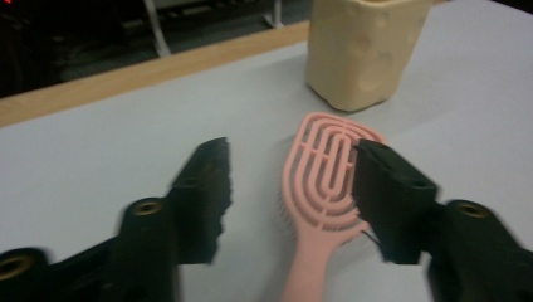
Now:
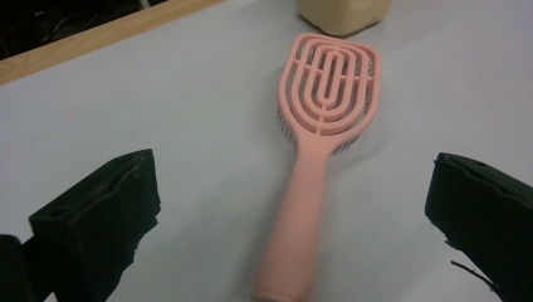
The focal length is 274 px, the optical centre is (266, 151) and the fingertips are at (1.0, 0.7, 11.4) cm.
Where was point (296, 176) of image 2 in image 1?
[294, 274]
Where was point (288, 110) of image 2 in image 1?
[290, 197]
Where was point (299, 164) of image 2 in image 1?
[299, 260]
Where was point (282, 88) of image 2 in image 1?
[286, 173]
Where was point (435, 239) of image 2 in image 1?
out of view
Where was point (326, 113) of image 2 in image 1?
[329, 206]
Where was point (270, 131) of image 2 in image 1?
[270, 212]
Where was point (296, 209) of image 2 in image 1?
out of view
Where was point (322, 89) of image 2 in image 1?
[327, 178]
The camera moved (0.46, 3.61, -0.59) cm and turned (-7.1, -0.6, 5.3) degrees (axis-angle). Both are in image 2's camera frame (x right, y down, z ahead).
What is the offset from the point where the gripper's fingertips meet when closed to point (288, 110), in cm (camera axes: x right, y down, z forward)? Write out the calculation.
Match in image 1: (290, 197)
Lens distortion: small
Corrected for the turn = (290, 197) rotated by (7.1, 0.6, -5.3) degrees = (295, 160)
Disparity in y = 160 - 110 = 50 px
Pixels from centre = 160 - 151 = 9 px
Depth = (focal length * move down - pixels from centre * move ahead) / disparity = (274 * 3.61 - 9 * (-0.59)) / 50 = (989.14 - (-5.31)) / 50 = 994.45 / 50 = 19.9 cm
Right of the camera = (x - centre x) * depth / focal length = (288 - 266) * 19.9 / 274 = 1.6 cm
Down from the camera = (y - centre y) * depth / focal length = (110 - 151) * 19.9 / 274 = -3.0 cm
Offset = (right, down, depth) - fingertips = (1.6, -3.0, 19.9) - (1.0, 0.7, 11.4) = (0.6, -3.7, 8.5) cm
Would closing now pinch that exact spot? no
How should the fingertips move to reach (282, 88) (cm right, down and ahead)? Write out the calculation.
Match in image 1: (286, 173)
Lens distortion: small
Corrected for the turn = (286, 173) rotated by (7.1, 0.6, -5.3) degrees = (289, 137)
Disparity in y = 137 - 88 = 49 px
Pixels from centre = 137 - 151 = -14 px
Depth = (focal length * move down - pixels from centre * move ahead) / disparity = (274 * 3.61 - (-14) * (-0.59)) / 49 = (989.14 - 8.26) / 49 = 980.88 / 49 = 20.0 cm
Right of the camera = (x - centre x) * depth / focal length = (282 - 266) * 20.0 / 274 = 1.2 cm
Down from the camera = (y - centre y) * depth / focal length = (88 - 151) * 20.0 / 274 = -4.6 cm
Offset = (right, down, depth) - fingertips = (1.2, -4.6, 20.0) - (1.0, 0.7, 11.4) = (0.2, -5.3, 8.6) cm
Would closing now pinch that exact spot? no
